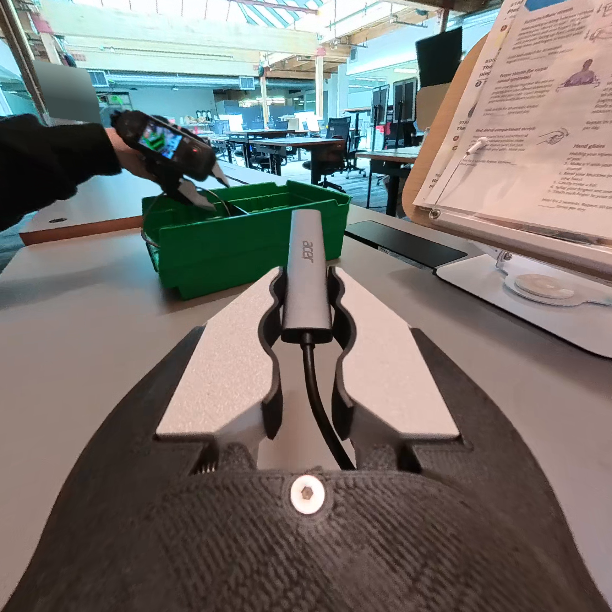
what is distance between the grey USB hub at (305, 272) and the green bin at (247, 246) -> 261 mm
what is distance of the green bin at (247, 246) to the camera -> 384 mm
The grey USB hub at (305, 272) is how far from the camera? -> 143 mm
